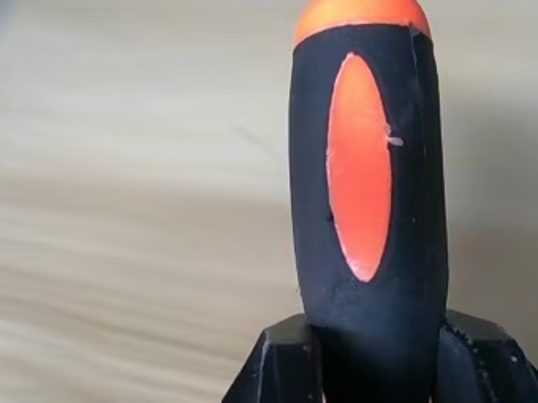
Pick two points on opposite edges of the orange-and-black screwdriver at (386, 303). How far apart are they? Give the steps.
Real size ~ 2.1 cm
Endpoints: (306, 308), (445, 300)
Size in pixels = sqrt((445 - 306)**2 + (308 - 300)**2) = 139 px
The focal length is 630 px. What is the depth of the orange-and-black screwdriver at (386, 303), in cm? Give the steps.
Depth = focal length * real size / size in pixels = 630 * 2.1 / 139 = 9.5 cm
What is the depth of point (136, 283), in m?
0.19
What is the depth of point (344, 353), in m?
0.09
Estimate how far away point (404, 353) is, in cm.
9.0
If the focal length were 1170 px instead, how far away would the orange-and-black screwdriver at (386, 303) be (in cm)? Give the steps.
Depth = focal length * real size / size in pixels = 1170 * 2.1 / 139 = 17.7 cm
